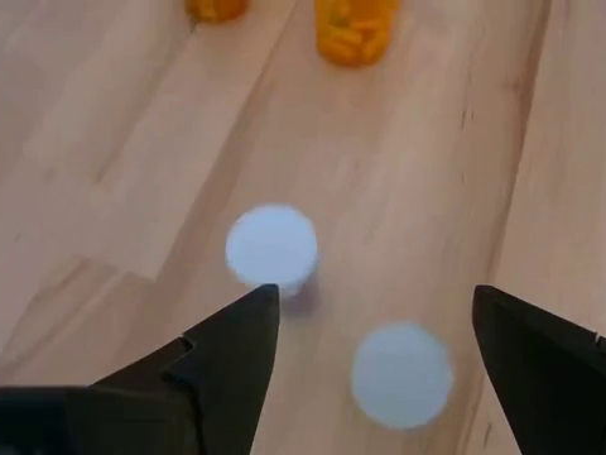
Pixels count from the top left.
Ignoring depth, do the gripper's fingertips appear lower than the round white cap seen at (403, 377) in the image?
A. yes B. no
B.
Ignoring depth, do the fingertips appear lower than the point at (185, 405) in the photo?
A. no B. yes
A.
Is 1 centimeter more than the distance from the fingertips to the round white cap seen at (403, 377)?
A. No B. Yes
A.
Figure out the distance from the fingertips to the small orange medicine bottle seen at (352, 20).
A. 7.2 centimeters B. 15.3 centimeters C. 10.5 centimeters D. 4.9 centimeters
B.
